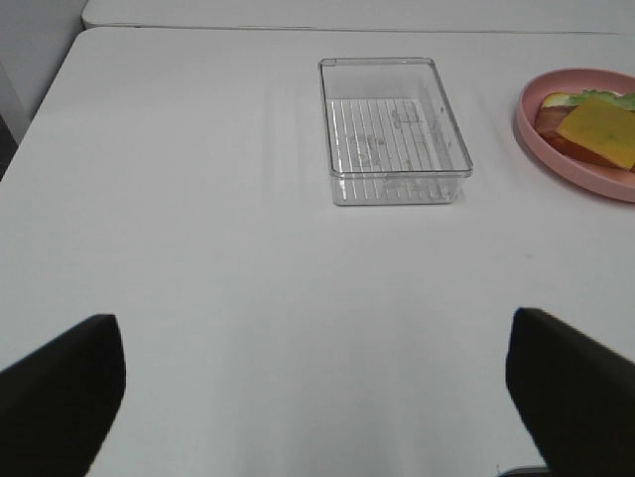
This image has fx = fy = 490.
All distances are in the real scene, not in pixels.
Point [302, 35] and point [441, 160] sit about 29.3 centimeters from each other.
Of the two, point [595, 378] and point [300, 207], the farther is point [300, 207].
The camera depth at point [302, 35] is 68.9 centimeters.
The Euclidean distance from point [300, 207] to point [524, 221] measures 22.0 centimeters.
